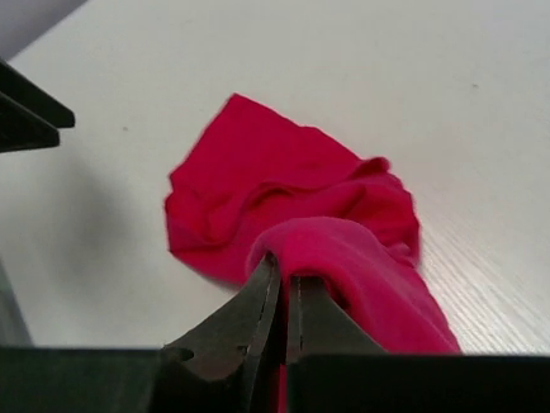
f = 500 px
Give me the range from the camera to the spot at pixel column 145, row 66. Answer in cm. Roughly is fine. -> approximately 66 centimetres
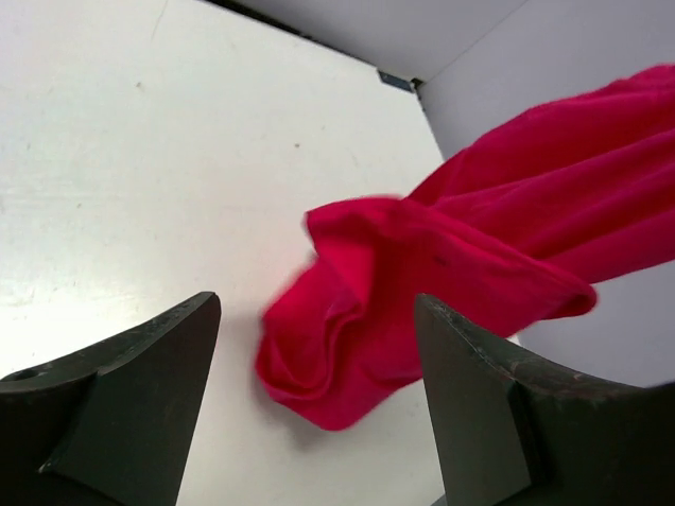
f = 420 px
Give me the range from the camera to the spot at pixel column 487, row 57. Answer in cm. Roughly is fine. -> approximately 84 centimetres
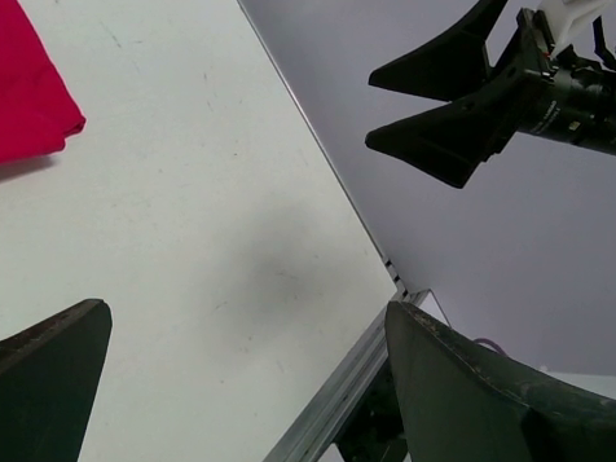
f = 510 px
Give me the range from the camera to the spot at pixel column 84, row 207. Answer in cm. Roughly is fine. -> approximately 46 centimetres
